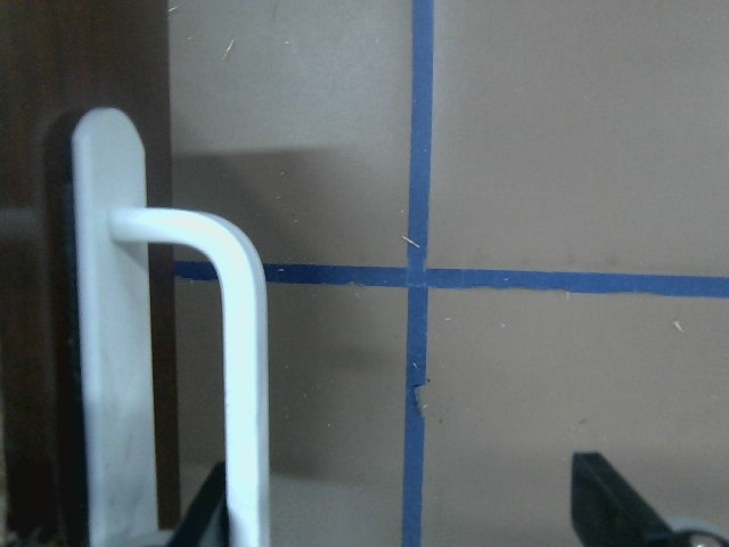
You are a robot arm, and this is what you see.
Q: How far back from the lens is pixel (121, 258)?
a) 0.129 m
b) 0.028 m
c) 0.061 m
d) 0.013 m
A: a
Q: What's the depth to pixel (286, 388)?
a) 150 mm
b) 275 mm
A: b
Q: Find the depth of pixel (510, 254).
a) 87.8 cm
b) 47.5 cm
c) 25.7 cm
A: c
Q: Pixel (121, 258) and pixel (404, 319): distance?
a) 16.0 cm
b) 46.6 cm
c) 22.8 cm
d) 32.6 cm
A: a
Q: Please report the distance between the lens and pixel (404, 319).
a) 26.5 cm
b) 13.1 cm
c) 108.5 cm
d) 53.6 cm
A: a
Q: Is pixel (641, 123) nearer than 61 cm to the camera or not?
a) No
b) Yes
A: b
